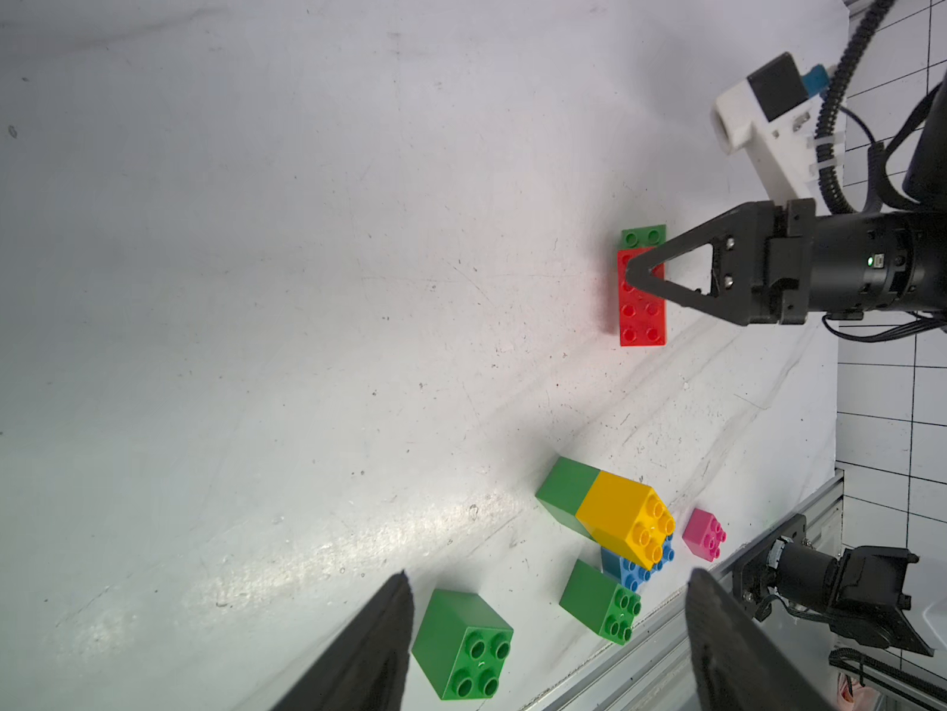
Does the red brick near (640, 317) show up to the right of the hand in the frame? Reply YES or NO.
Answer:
YES
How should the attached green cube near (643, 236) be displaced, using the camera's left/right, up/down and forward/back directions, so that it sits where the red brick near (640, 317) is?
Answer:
Left 0.4 centimetres; down 5.6 centimetres; back 0.6 centimetres
